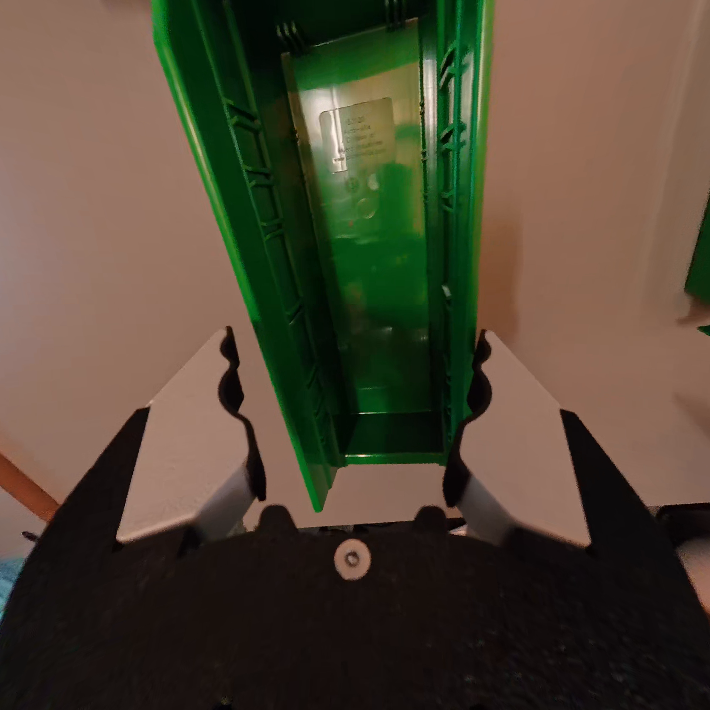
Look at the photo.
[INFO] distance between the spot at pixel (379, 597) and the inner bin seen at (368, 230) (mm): 179
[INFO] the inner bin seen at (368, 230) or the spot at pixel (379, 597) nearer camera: spot at pixel (379, 597)
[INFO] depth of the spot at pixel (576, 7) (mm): 165
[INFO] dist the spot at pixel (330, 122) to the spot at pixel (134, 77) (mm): 159
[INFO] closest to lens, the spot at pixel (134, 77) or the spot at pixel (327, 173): spot at pixel (327, 173)
